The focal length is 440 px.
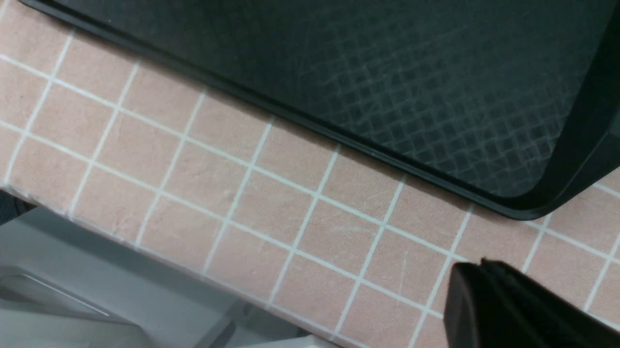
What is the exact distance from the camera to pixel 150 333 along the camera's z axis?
54.2 cm

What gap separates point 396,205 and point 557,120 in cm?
12.1

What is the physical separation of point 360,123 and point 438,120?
0.174ft

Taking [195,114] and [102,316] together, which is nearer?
[195,114]

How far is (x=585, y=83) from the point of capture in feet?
0.967

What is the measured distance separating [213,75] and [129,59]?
59mm

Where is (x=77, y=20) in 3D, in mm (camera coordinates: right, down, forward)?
(-161, -108, 294)

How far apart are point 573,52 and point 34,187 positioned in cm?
37.6

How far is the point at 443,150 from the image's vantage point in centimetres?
29.7

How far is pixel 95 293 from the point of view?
541 millimetres

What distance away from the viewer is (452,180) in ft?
0.979

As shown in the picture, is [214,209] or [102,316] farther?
[102,316]

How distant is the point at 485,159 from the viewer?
0.975 feet

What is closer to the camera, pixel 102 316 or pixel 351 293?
pixel 351 293

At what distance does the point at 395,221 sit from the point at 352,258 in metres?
0.039

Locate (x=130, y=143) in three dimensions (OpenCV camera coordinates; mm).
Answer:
(-128, -26, 301)

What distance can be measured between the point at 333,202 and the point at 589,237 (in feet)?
0.580

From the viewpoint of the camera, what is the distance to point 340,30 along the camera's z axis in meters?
0.297

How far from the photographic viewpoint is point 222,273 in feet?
0.991

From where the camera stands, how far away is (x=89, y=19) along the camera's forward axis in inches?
11.71

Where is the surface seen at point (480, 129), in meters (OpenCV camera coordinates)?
(0.109, -0.035, 0.297)
